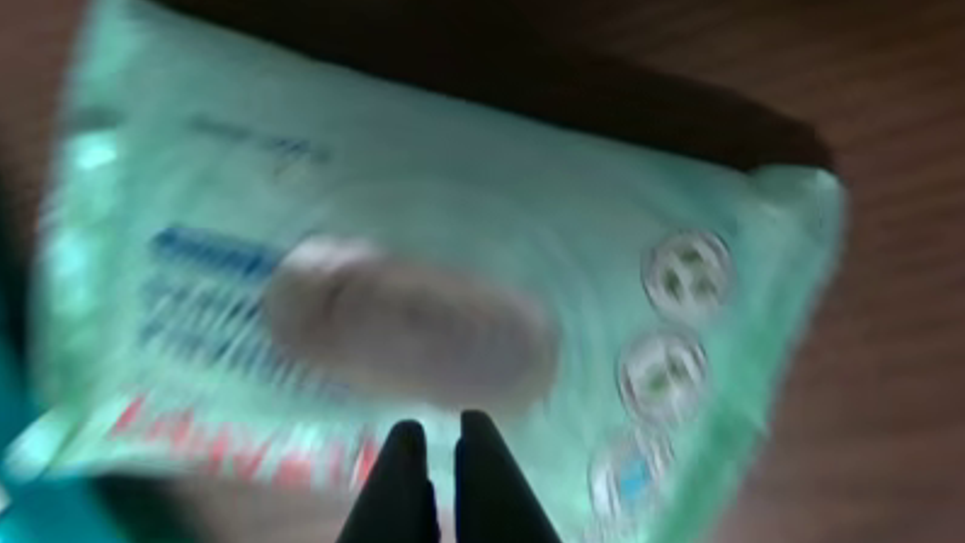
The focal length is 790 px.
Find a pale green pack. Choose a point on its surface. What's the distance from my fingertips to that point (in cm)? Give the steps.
Where the fingertips would meet: pixel (417, 483), depth: about 9.5 cm
Pale green pack: pixel (246, 151), depth: about 11.8 cm
Forward = object depth - fingertip depth = 11.8 - 9.5 = 2.3 cm
Right of the fingertips: about -2.6 cm
Down from the fingertips: about -4.1 cm
Straight-line distance = sqrt(forward^2 + right^2 + down^2) = sqrt(2.3^2 + (-2.6)^2 + (-4.1)^2) = 5.4 cm
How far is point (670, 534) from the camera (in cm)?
12.3
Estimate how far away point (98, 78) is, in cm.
12.5
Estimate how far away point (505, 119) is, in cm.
12.2
